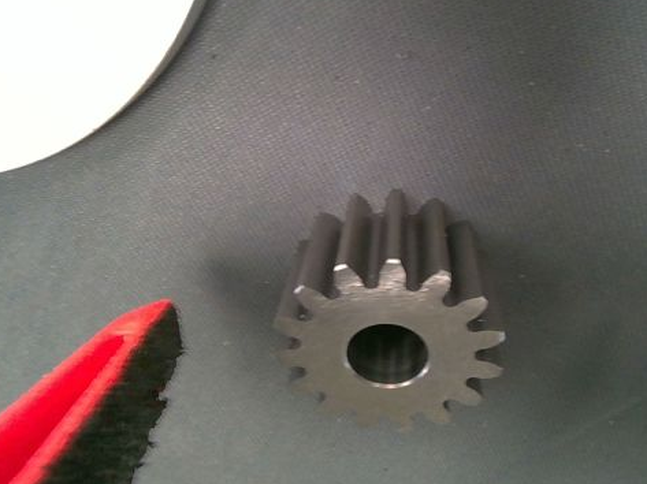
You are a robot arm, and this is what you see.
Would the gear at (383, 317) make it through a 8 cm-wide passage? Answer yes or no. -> Yes.
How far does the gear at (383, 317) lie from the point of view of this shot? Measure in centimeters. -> Around 9 cm.
